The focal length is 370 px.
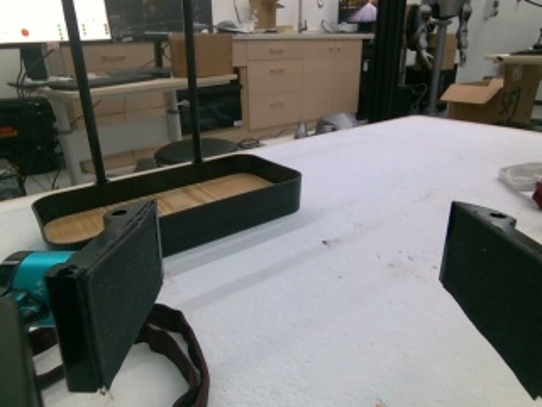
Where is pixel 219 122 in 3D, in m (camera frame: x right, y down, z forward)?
(-0.412, -0.641, 2.926)

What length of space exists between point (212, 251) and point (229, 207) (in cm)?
3.5

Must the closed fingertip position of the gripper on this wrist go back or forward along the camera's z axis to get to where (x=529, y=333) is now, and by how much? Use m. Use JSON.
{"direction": "back", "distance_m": 0.042}

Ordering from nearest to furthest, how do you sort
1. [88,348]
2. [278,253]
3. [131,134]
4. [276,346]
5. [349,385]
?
[88,348], [349,385], [276,346], [278,253], [131,134]

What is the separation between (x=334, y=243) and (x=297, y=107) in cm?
315.3

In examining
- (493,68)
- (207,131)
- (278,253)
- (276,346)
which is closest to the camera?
(276,346)

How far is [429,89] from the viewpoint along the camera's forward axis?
11.389 ft

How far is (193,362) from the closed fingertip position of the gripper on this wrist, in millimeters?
94

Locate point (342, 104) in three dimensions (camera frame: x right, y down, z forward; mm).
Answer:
(704, -972, 3611)

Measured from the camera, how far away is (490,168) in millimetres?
413

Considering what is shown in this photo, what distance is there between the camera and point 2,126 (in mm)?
2212

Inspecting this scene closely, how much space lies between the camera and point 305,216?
312 millimetres

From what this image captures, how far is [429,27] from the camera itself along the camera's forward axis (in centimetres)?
339.9

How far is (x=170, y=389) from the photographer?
0.16 meters

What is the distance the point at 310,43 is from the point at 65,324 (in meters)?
3.41

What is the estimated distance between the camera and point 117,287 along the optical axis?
7.6 cm

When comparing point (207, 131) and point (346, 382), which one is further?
point (207, 131)

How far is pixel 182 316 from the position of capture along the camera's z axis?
17.9 centimetres

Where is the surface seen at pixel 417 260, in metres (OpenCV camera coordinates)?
(0.097, 0.038, 0.246)

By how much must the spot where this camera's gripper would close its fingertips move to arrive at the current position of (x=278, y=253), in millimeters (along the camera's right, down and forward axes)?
(-3, 27, 144)

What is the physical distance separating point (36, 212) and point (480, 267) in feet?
0.89

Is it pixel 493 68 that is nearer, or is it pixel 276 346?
pixel 276 346

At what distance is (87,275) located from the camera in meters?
0.06

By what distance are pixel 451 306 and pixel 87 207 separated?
0.28m

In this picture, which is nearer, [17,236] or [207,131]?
[17,236]

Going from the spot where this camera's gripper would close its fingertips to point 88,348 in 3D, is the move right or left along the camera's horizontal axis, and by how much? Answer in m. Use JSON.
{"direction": "left", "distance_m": 0.042}

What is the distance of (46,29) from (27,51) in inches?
5.32
